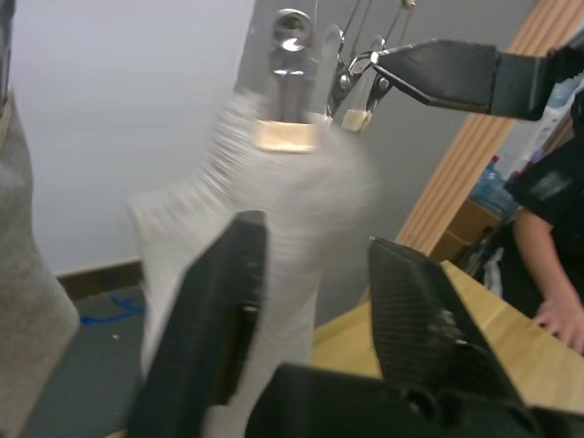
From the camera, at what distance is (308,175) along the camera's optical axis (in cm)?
11.7

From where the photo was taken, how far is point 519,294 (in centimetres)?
83.6

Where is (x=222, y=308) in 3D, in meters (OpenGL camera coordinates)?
(-0.012, -0.015, -0.061)

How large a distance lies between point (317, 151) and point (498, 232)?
0.930m

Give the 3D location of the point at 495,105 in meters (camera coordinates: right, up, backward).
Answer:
(0.084, 0.047, -0.148)

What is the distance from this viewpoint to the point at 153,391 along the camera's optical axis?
0.049 meters

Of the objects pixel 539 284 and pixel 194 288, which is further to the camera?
pixel 539 284

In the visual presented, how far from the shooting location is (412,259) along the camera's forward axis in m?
0.086

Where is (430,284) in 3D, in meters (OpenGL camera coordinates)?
(0.029, -0.014, -0.076)

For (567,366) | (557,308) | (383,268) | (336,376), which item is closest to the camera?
(336,376)

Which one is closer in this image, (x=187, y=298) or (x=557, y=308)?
(x=187, y=298)

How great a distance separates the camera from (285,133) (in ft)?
0.397

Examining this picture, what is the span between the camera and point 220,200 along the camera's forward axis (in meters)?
0.122

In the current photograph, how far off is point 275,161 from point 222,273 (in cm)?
6.0

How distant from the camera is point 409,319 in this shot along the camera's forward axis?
2.97 inches

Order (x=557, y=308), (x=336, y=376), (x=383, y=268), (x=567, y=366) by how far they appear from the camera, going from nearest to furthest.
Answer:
(x=336, y=376) → (x=383, y=268) → (x=567, y=366) → (x=557, y=308)

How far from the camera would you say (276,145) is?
120 mm

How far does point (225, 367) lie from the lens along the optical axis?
0.060 meters

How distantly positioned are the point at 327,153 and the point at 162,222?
0.201ft

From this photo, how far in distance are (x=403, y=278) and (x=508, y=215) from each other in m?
0.958

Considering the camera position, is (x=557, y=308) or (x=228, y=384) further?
(x=557, y=308)

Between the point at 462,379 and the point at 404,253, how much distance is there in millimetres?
33
